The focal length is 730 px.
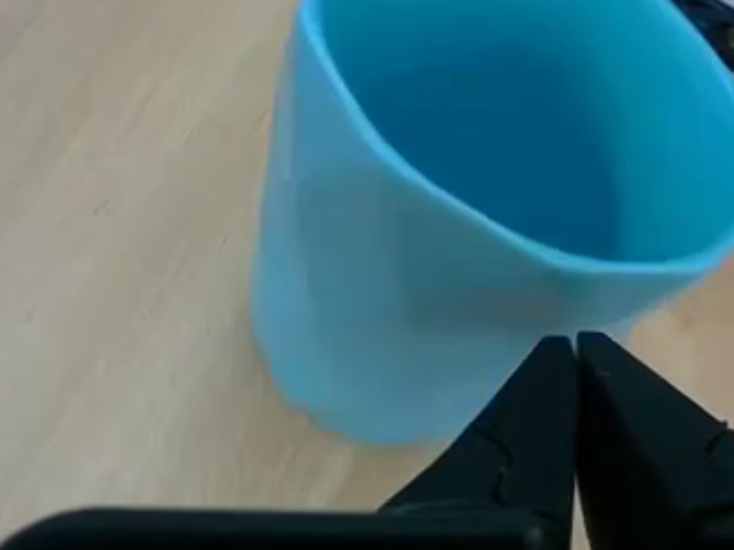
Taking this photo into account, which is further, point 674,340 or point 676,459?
point 674,340

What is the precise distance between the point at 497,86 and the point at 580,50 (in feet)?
0.076

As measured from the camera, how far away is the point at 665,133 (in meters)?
0.154

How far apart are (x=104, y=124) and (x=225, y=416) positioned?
0.527 ft

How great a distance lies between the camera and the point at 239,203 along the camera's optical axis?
15.00 inches

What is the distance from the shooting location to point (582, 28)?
0.159 m

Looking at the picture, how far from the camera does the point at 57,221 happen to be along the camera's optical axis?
1.140ft

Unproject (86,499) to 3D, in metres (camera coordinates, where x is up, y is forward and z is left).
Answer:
(-0.082, 0.294, 0.101)

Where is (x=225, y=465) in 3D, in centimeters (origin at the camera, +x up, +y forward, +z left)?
(-7.7, 31.4, 5.5)

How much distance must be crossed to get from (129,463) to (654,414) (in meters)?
0.267

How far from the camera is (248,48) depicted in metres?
0.437

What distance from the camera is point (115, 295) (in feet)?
1.106

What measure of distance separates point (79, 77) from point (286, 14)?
13.4 cm

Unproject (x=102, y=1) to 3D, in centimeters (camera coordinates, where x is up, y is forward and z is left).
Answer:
(15.2, 42.2, 14.3)

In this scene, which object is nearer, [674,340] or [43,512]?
[43,512]

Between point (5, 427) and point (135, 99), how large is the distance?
0.175m

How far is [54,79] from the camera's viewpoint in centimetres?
38.5

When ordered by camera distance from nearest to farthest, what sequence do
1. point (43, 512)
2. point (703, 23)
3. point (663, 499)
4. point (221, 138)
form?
point (663, 499)
point (43, 512)
point (221, 138)
point (703, 23)

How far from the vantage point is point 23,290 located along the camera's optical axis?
1.074ft

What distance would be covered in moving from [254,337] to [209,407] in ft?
0.124

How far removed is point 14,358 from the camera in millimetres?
313

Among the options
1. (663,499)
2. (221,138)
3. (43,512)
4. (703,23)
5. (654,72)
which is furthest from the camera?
(703,23)

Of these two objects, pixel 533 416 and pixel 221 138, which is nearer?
pixel 533 416
